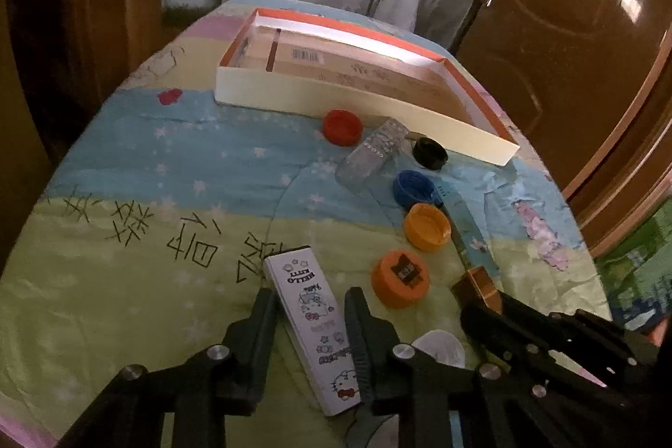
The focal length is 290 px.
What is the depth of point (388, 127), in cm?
21.2
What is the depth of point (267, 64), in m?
0.262
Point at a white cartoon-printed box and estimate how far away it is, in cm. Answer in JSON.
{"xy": [316, 327], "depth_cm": 11.8}
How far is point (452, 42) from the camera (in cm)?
107.4
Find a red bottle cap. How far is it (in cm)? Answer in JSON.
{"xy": [342, 127], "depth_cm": 21.0}
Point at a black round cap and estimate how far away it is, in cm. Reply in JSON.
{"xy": [428, 153], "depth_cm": 22.0}
